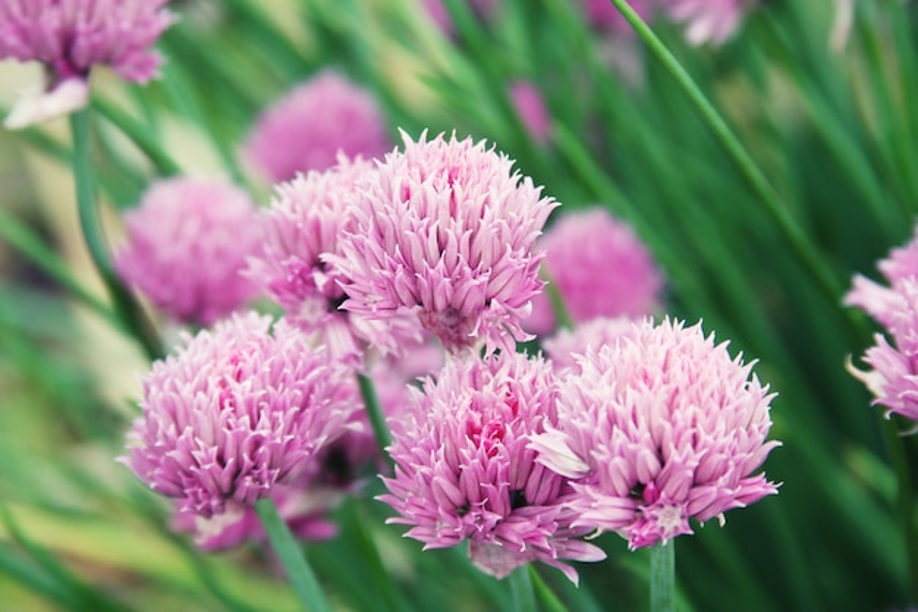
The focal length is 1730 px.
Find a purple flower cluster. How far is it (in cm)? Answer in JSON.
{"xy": [238, 416], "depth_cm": 24.4}
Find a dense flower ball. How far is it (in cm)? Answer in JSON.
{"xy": [660, 435], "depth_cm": 21.8}
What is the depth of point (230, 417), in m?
0.24
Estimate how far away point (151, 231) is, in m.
0.34
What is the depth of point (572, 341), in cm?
26.9
